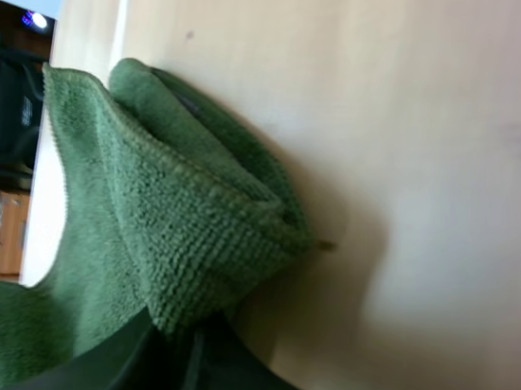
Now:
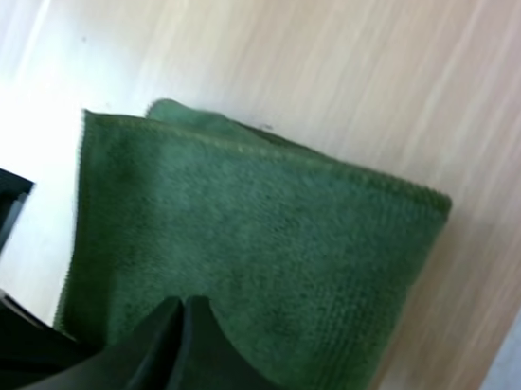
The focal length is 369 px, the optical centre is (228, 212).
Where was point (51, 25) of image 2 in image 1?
[118, 45]
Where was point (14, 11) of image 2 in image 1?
[74, 55]
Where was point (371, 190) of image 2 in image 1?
moved
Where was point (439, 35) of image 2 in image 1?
out of view
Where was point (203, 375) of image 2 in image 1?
on the gripper
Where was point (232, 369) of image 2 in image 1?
on the gripper
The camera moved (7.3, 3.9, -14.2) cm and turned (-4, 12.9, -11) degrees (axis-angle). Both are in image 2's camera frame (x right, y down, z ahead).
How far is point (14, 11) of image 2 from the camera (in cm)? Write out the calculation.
In image 1: (74, 55)
Lens distortion: small
Corrected for the turn = (74, 55) rotated by (4, -12.9, 11) degrees = (0, -39)
Parallax in y = -39 − 11 = -50 px
Pixels from centre = -39 − 212 = -251 px
Depth = (focal length × move down − pixels from centre × move ahead) / parallax = (369 × 3.9 − (-251) × (-14.2)) / (-50) = (1439.1 − 3564.2) / (-50) = -2125.1 / (-50) = 42.5 cm
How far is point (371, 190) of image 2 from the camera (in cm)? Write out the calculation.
In image 1: it moved, so can't triangulate
Depth ≈ 12.1 cm
